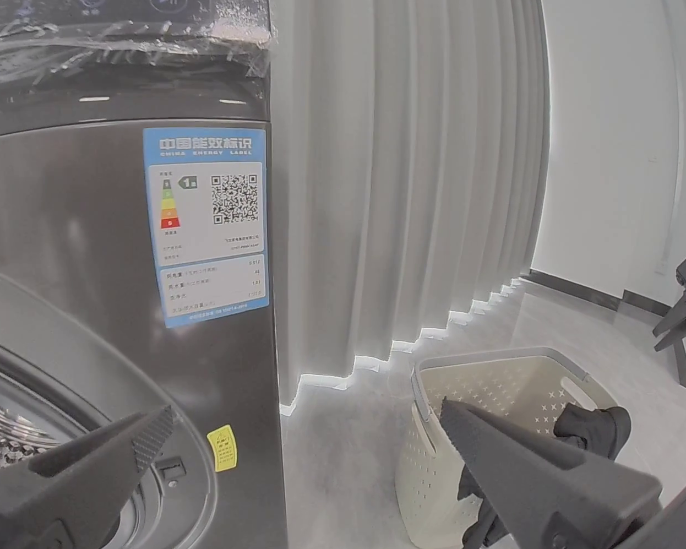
Q: What is the depth value of the machine seen at x=47, y=203, in cm?
A: approx. 8.8 centimeters
Q: If you measured from the camera, would the spot at x=186, y=152 or the basket seen at x=502, y=383 be closer?
A: the spot at x=186, y=152
Q: Need depth of the spot at x=458, y=98 from the camera. Answer in cm.
A: approx. 95.8 centimeters
Q: Give the depth of the spot at x=371, y=428 relative to the camera. Answer in cm.
A: approx. 78.8 centimeters
Q: I'm wondering how far the machine seen at x=47, y=203 is from the basket seen at x=502, y=383. Answer in cm.
A: approx. 78.2 centimeters
Q: Please determine how far apart the spot at x=546, y=345 and the spot at x=210, y=253 are. Answer in cm.
A: approx. 155.4 centimeters
